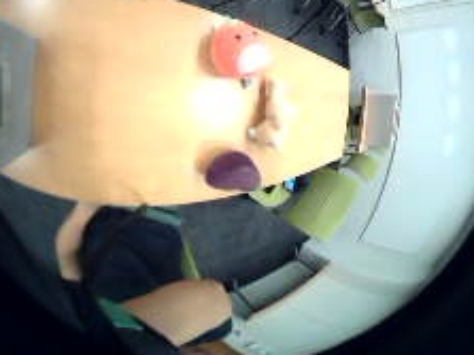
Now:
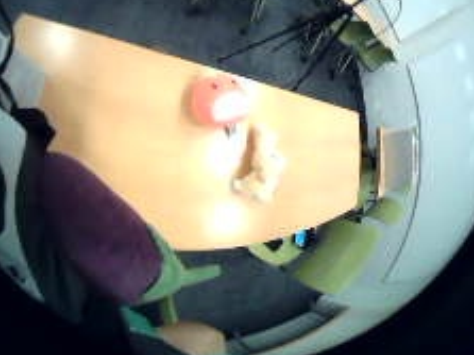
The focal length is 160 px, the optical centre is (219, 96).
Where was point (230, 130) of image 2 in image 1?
[246, 81]
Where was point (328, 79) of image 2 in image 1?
[319, 34]
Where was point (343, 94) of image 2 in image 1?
[331, 49]
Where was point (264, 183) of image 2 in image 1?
[279, 132]
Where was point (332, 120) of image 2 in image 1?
[333, 77]
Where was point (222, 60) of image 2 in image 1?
[215, 7]
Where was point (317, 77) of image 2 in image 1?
[310, 31]
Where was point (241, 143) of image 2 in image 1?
[254, 93]
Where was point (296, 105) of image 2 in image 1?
[304, 60]
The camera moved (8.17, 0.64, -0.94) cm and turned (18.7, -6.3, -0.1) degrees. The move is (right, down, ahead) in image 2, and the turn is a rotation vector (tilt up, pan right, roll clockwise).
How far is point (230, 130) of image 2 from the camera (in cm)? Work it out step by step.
Same point in image 1: (246, 81)
Lens distortion: small
Without the rotation = (246, 81) rotated by (-18.7, 6.3, 0.1) degrees = (266, 134)
Parallax in x = 266 - 230 = 36 px
Pixels from centre = 266 - 219 = 47 px
Depth = (focal length × move right - pixels from centre × move ahead) / parallax = (160 × 8.17 - 47 × (-0.94)) / 36 = (1307.2 - (-44.18)) / 36 = 1351.38 / 36 = 37.5 cm
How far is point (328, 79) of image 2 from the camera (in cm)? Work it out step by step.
Same point in image 1: (319, 34)
Lens distortion: too large to triangulate
Depth by eye ≈ 173.6 cm
